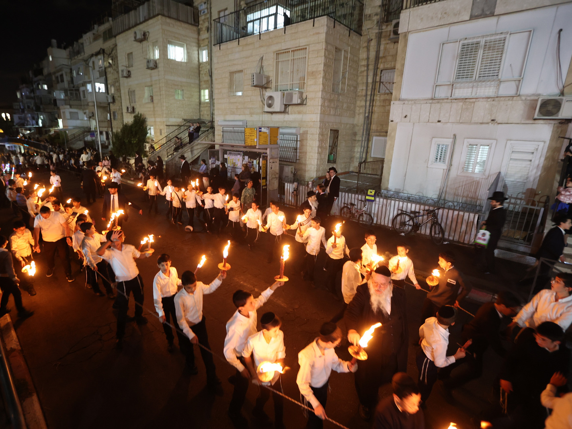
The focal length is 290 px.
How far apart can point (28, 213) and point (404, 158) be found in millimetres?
16100

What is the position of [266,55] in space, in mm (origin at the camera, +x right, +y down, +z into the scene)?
(-1234, -9798, 17603)

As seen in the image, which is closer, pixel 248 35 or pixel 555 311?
pixel 555 311

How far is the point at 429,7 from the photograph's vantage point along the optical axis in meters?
12.6

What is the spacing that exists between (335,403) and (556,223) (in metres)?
6.66

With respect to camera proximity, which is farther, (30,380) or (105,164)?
(105,164)

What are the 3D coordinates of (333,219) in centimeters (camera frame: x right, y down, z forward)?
(197, 22, 1204)

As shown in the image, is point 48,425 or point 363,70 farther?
point 363,70

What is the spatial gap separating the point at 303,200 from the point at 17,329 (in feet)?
35.8

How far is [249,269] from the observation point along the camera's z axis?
8203 millimetres

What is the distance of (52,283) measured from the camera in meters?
7.12

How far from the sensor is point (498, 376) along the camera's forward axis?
3763 millimetres

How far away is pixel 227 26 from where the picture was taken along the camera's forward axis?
65.8ft

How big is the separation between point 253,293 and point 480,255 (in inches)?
259

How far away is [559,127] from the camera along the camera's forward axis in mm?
11033

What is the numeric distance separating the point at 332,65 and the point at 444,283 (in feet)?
48.6

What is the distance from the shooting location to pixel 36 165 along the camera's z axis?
81.8 ft

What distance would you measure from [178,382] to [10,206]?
16191 millimetres

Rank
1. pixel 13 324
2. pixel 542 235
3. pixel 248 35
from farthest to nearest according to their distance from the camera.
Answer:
1. pixel 248 35
2. pixel 542 235
3. pixel 13 324

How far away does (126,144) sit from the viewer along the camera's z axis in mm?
21052

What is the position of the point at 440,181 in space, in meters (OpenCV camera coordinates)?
(7.15, -1.53, 13.62)

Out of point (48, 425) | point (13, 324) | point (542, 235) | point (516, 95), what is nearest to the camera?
point (48, 425)

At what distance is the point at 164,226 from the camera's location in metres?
11.5
